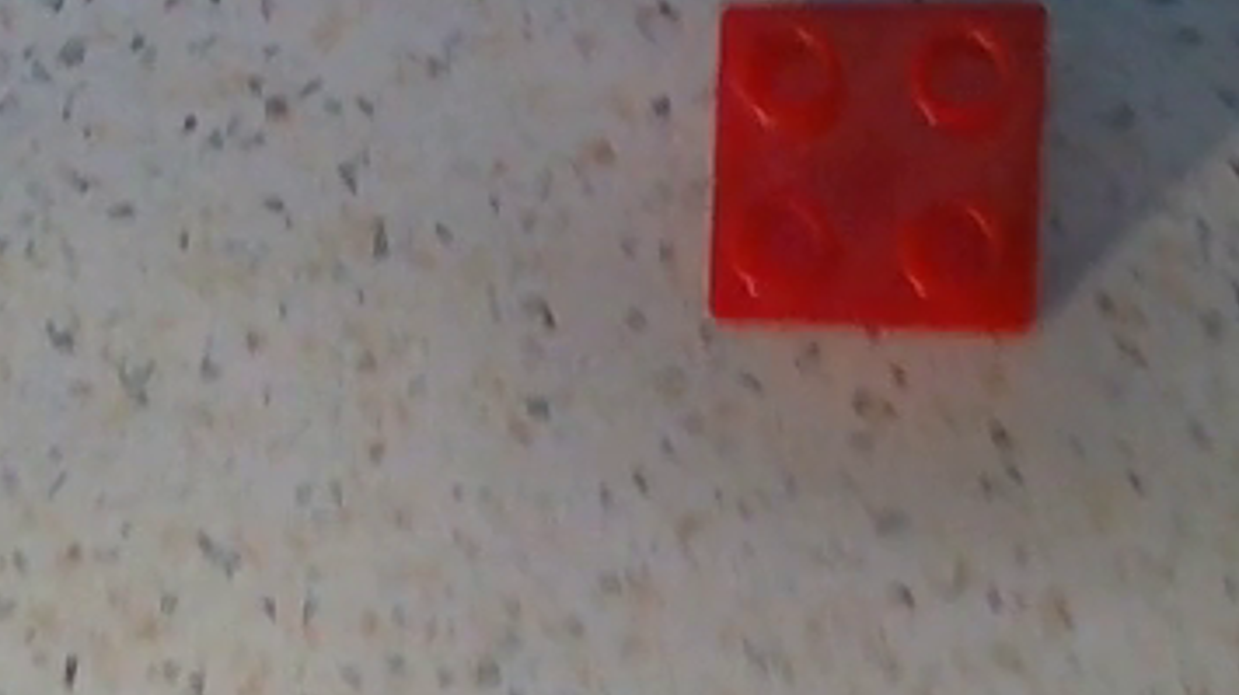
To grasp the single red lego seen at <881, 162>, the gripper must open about 0.031 metres.
